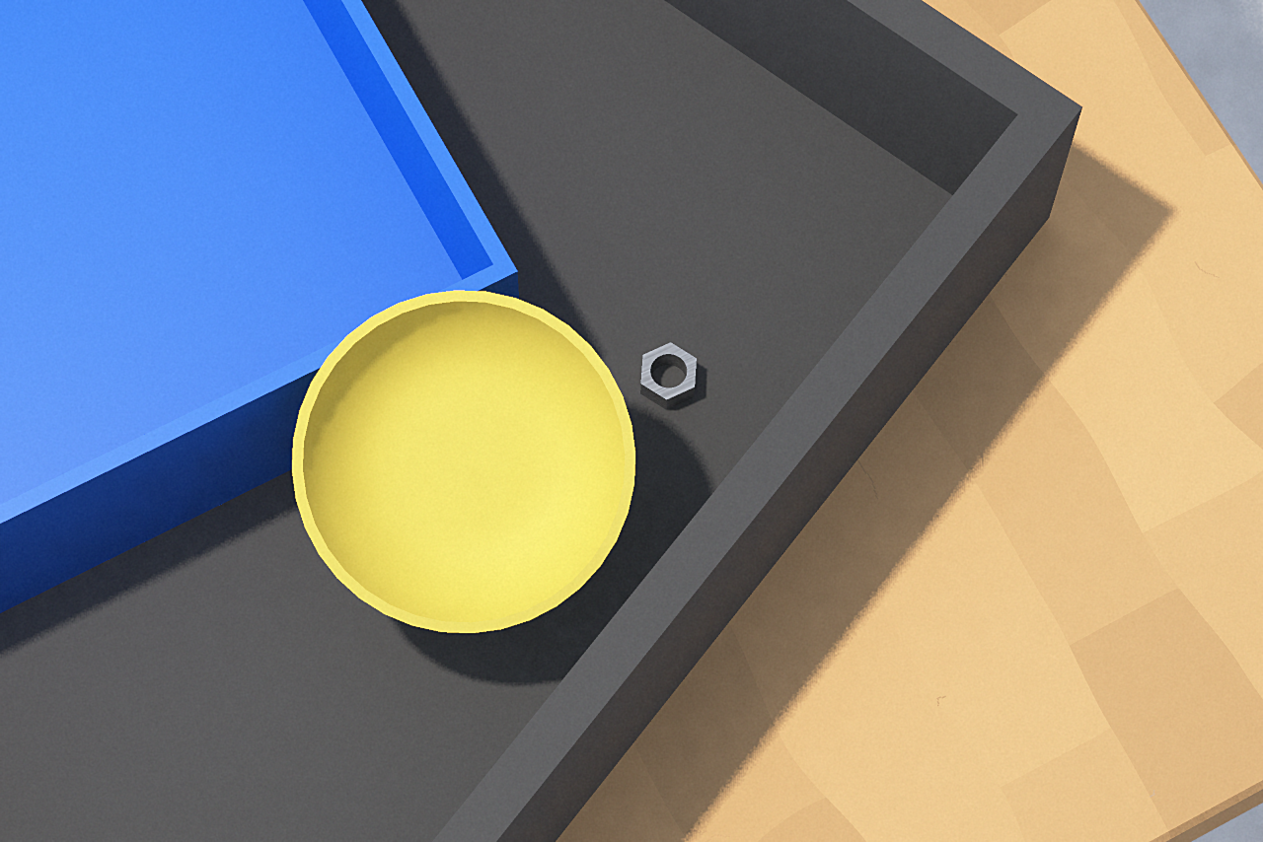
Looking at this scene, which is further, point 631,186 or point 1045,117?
point 631,186

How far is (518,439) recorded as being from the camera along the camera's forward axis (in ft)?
3.030

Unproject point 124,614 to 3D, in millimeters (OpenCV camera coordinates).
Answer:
(-148, 56, 946)

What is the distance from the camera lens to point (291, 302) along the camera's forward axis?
980 mm

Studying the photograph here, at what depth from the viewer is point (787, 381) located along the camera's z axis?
0.975 m

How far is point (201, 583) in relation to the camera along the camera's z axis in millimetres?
950

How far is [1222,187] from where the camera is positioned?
3.291 feet

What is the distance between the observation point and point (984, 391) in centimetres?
97.8

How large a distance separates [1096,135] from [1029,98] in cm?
8.5

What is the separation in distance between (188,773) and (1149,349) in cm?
31.3

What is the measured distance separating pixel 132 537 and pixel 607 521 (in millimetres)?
144

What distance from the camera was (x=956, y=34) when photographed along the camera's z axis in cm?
93.7

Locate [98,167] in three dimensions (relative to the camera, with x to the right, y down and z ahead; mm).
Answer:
(-163, -78, 996)

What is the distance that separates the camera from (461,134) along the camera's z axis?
3.294 feet

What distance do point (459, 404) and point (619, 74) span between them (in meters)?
0.144

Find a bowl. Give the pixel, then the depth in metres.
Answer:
[464, 461], 0.923 metres

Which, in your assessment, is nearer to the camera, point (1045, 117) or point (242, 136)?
point (1045, 117)
